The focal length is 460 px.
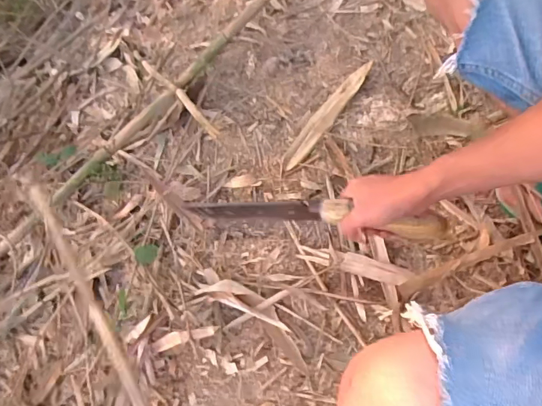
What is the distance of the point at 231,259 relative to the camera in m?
0.810

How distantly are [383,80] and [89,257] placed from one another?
2.309 feet

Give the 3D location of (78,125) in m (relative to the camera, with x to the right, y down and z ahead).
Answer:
(-0.545, -0.220, 1.297)

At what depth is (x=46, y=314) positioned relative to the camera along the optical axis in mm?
944

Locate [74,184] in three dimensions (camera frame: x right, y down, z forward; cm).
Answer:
(-45.6, -4.2, 106.0)

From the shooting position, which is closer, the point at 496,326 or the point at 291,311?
the point at 496,326

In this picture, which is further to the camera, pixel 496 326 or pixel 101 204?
pixel 101 204

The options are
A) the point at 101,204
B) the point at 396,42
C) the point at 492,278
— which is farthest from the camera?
the point at 101,204

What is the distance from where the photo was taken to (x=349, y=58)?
0.960m

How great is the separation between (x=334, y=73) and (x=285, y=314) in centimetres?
50.9

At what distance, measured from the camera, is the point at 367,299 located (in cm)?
72.1

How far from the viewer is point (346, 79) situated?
0.919m

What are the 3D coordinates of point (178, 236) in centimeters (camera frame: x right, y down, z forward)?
(-17.8, 6.6, 88.8)

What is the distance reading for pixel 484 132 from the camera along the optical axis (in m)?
0.782

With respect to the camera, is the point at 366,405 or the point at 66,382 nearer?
the point at 366,405

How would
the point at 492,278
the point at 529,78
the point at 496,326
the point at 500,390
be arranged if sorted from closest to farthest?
the point at 500,390 → the point at 496,326 → the point at 529,78 → the point at 492,278

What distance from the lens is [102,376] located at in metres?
0.786

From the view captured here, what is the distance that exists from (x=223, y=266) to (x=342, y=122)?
353 millimetres

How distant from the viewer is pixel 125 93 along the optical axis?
4.187 feet

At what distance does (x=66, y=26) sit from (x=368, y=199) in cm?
251.9

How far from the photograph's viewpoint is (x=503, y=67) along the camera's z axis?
0.469 meters

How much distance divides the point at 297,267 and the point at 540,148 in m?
0.435

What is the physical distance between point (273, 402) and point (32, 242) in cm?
72.9
